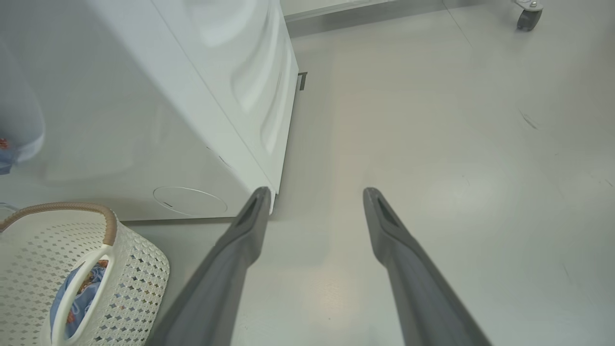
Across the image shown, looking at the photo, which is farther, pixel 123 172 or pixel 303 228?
pixel 303 228

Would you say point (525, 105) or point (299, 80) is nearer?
point (525, 105)

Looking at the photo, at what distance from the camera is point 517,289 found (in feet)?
0.932

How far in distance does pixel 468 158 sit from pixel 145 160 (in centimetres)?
49.1

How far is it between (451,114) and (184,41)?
0.482 m

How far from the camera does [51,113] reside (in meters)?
0.220

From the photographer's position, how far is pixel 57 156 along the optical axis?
0.279 m

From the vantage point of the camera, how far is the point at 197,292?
63 mm

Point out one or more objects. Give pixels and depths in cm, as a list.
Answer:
- washing machine (144, 96): 20.1 cm

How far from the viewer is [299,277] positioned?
36.2 centimetres

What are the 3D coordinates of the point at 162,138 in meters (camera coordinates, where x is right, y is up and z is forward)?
(-0.148, 0.058, 0.245)

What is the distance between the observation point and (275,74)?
471 millimetres

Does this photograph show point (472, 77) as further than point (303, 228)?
Yes

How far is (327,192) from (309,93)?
33.3 cm

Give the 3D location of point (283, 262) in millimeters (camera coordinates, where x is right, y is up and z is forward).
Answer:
(-35, -111, 382)

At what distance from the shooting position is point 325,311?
326 mm

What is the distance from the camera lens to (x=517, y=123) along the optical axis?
41.9 cm

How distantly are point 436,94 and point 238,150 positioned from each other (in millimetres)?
459
